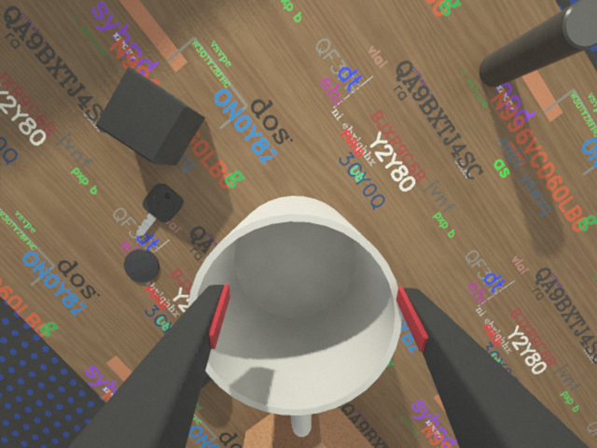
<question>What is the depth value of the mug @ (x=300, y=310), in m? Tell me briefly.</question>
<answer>The distance between the lens and the mug @ (x=300, y=310) is 0.228 m.</answer>
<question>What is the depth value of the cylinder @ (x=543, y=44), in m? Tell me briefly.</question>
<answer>The distance between the lens and the cylinder @ (x=543, y=44) is 0.154 m.</answer>
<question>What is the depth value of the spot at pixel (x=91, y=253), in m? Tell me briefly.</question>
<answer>The distance between the lens and the spot at pixel (x=91, y=253) is 0.223 m.</answer>
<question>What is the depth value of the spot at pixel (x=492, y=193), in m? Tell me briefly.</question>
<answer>The distance between the lens and the spot at pixel (x=492, y=193) is 0.220 m.</answer>
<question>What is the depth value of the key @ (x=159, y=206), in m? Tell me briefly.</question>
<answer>The distance between the lens and the key @ (x=159, y=206) is 0.215 m.</answer>
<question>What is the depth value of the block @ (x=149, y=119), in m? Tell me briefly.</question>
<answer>The distance between the lens and the block @ (x=149, y=119) is 0.174 m.</answer>
